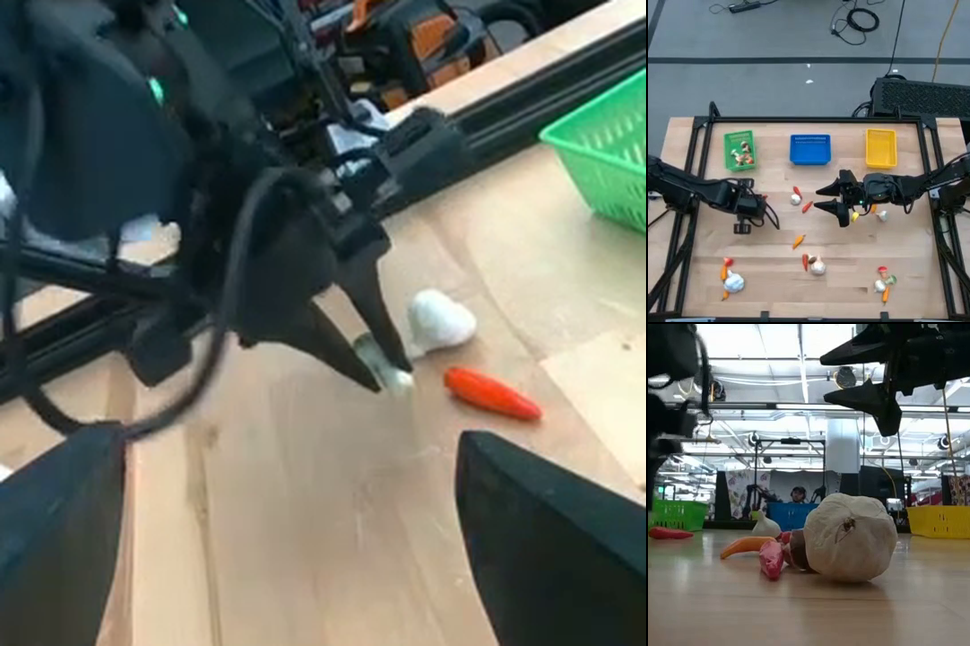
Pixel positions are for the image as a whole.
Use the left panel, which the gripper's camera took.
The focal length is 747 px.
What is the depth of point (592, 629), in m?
0.074
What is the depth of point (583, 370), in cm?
35.6
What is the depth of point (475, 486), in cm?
9.9
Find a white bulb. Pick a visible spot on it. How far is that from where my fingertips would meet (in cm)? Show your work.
Where the fingertips would meet: pixel (296, 452), depth ≈ 10.9 cm
White bulb: pixel (440, 324), depth ≈ 39.9 cm
Ahead = object depth - fingertip depth = 39.9 - 10.9 = 29.0 cm
Right of the fingertips ≈ 10.5 cm
Down from the fingertips ≈ -1.9 cm
Distance = sqrt(ahead^2 + right^2 + down^2) = sqrt(29.0^2 + 10.5^2 + (-1.9)^2) = 30.9 cm
